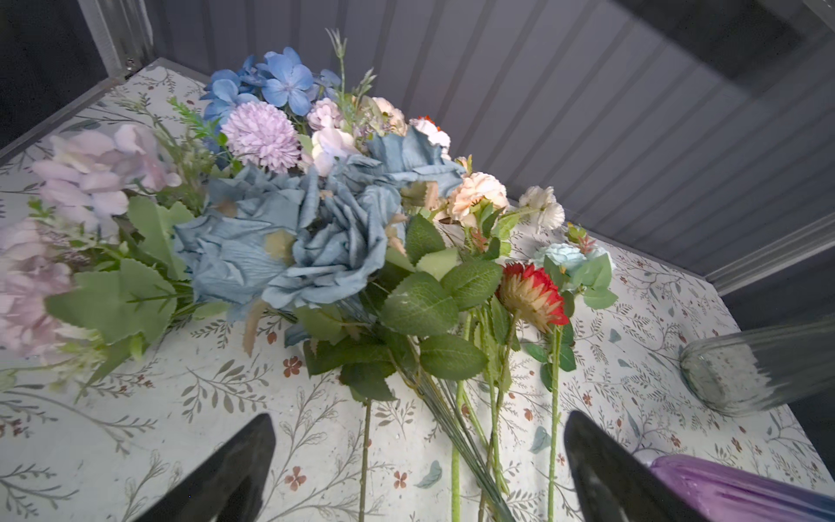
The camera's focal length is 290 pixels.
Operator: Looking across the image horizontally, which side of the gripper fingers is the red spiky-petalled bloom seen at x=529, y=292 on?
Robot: Right.
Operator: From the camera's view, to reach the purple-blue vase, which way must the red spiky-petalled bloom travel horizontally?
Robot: Right.
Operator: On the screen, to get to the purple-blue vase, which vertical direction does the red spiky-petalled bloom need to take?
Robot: Down.
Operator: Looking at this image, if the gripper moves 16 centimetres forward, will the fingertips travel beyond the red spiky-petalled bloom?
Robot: No.
